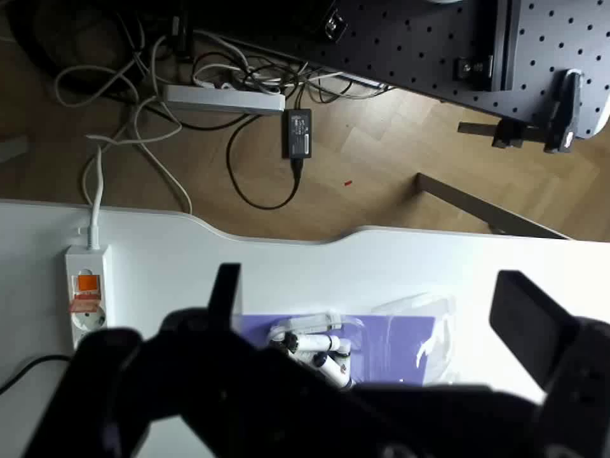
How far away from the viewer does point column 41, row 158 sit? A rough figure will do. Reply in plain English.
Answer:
135 cm.
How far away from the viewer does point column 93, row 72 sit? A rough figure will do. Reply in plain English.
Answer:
131 cm.
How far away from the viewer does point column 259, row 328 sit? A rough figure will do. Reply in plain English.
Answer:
68 cm.
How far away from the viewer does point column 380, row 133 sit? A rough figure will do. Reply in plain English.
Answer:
159 cm.
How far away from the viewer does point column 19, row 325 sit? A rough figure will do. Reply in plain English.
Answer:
59 cm.
